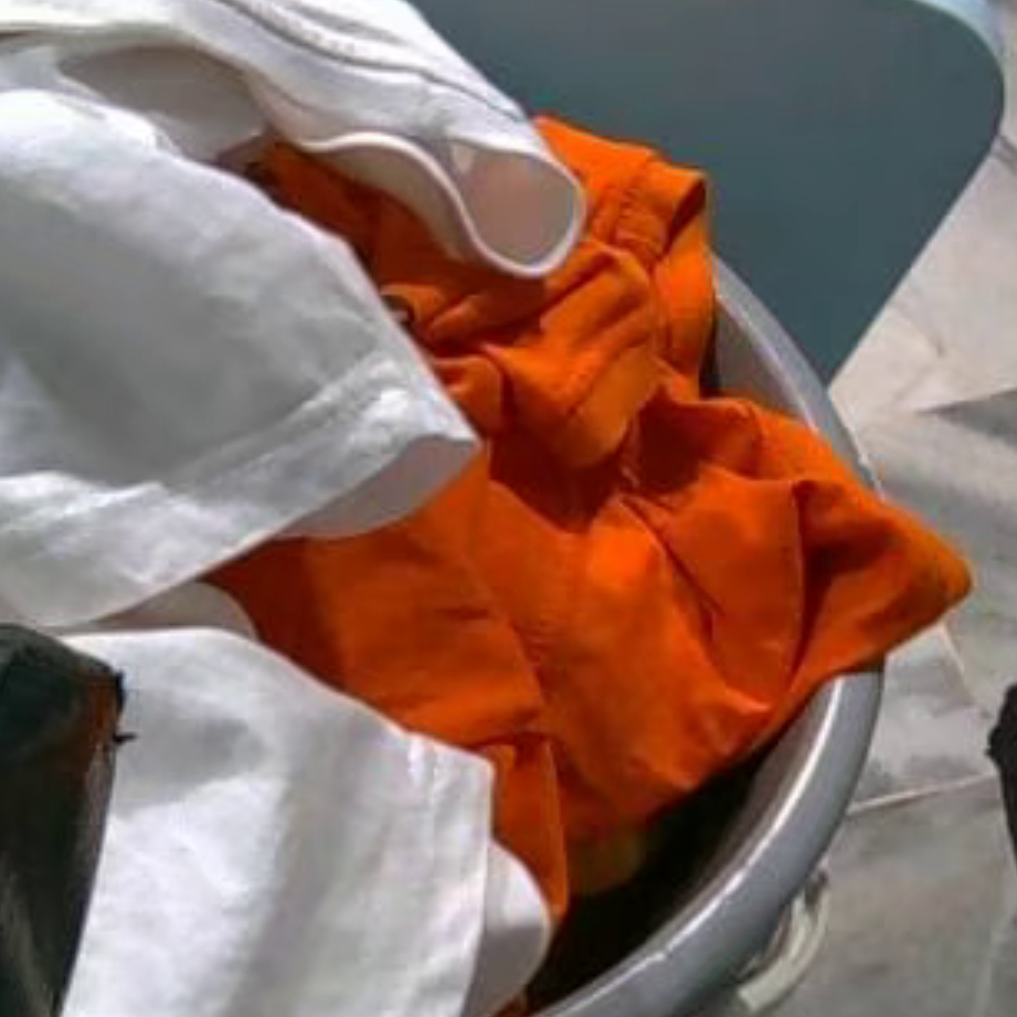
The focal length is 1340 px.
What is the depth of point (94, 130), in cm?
20.5
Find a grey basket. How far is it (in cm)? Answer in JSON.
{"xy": [730, 949], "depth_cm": 27.1}
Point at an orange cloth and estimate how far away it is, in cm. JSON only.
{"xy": [641, 581], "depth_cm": 32.4}
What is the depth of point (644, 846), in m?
0.329
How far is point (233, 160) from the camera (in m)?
0.276
